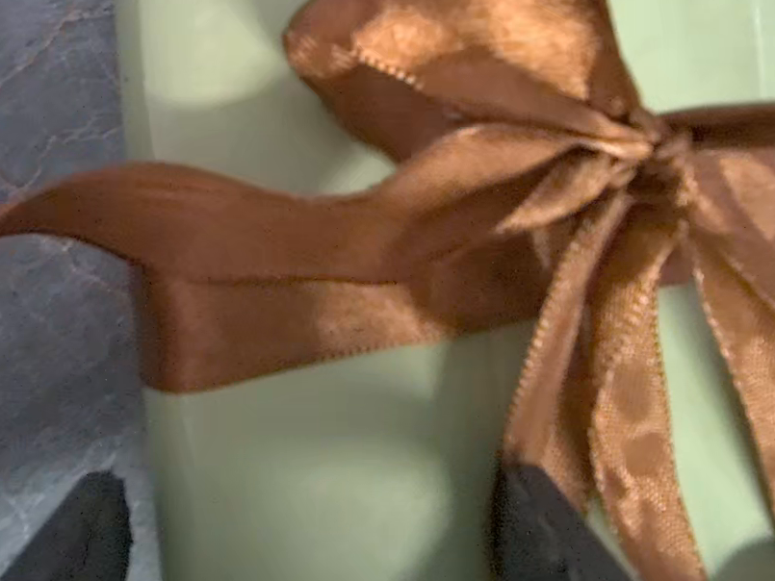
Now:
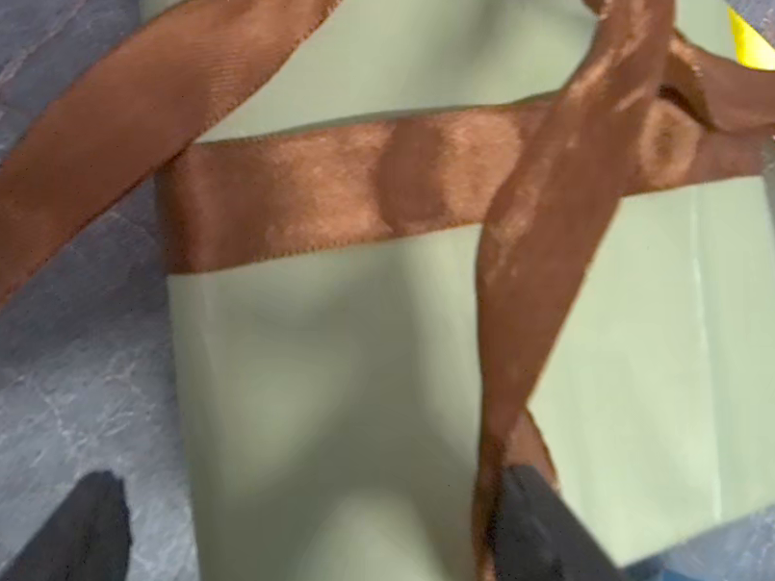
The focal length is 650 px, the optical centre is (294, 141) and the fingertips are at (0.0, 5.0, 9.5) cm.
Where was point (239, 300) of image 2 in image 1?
[229, 421]
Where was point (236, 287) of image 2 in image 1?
[225, 406]
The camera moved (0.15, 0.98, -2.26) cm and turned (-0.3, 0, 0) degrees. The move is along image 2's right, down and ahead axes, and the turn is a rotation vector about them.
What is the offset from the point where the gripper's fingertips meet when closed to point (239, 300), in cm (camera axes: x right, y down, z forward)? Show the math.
Match in image 1: (229, 421)
Lens distortion: small
Corrected for the turn = (229, 421) rotated by (0.3, 0, 0) degrees = (229, 417)
Shift in y = 417 - 300 = 117 px
Pixels from centre = 417 - 141 = 276 px
Depth = (focal length × move down - pixels from centre × move ahead) / shift = (650 × 0.98 - 276 × (-2.26)) / 117 = (637 - (-623.76)) / 117 = 1260.76 / 117 = 10.8 cm
Right of the camera = (x - centre x) × depth / focal length = (239 - 294) × 10.8 / 650 = -0.9 cm
Down from the camera = (y - centre y) × depth / focal length = (300 - 141) × 10.8 / 650 = 2.6 cm
Offset = (right, down, depth) - fingertips = (-0.9, 2.6, 10.8) - (0.0, 5.0, 9.5) = (-0.9, -2.4, 1.3) cm
Is that point where the fingertips would close? no
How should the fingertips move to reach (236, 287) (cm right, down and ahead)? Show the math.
Match in image 1: (225, 406)
Lens distortion: small
Corrected for the turn = (225, 406) rotated by (0.3, 0, 0) degrees = (225, 402)
Shift in y = 402 - 287 = 115 px
Pixels from centre = 402 - 141 = 261 px
Depth = (focal length × move down - pixels from centre × move ahead) / shift = (650 × 0.98 - 261 × (-2.26)) / 115 = (637 - (-589.86)) / 115 = 1226.86 / 115 = 10.7 cm
Right of the camera ≈ -1.0 cm
Down from the camera ≈ 2.2 cm
Offset = (right, down, depth) - fingertips = (-1.0, 2.2, 10.7) - (0.0, 5.0, 9.5) = (-1.0, -2.8, 1.2) cm
Is that point where the fingertips would close? no
